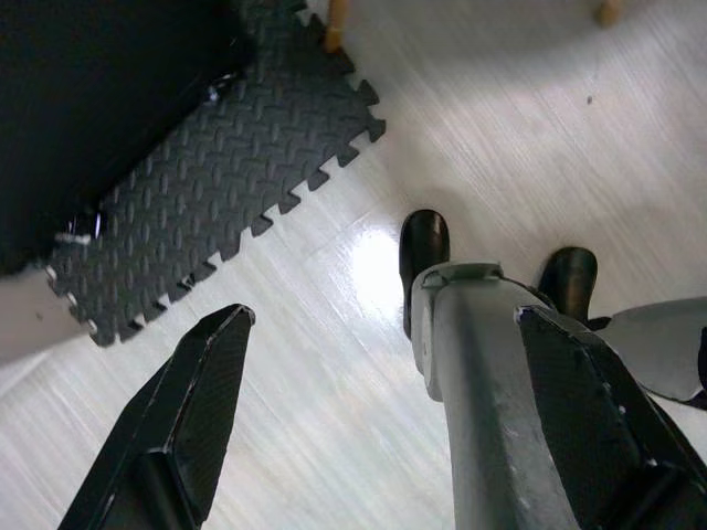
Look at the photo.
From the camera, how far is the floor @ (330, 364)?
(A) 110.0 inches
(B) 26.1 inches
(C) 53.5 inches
(B)
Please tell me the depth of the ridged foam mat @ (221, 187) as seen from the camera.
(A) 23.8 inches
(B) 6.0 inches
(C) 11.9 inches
(A)
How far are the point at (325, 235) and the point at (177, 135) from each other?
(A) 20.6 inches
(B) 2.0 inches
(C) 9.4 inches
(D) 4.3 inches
(C)
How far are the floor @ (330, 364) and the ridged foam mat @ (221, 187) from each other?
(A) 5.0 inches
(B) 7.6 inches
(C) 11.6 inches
(C)
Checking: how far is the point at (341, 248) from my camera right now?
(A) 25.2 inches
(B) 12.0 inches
(A)
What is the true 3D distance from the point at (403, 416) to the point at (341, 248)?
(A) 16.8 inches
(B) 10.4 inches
(B)
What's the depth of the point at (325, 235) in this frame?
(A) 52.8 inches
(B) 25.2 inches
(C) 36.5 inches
(B)
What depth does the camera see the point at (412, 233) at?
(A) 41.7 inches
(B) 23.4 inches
(B)
